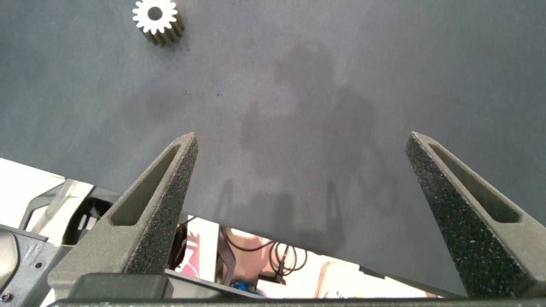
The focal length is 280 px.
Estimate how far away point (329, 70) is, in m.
0.291
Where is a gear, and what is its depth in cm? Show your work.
Location: (158, 18)
Endpoints: (137, 27), (179, 14)
Size in the image = sqrt((179 - 137)**2 + (27 - 14)**2) = 44 px
Physical size ~ 4.1 cm
Distance = focal length * physical size / size in the image = 280 * 4.1 / 44 = 26.1 cm
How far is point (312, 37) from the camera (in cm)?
29.4
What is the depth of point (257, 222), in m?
0.272
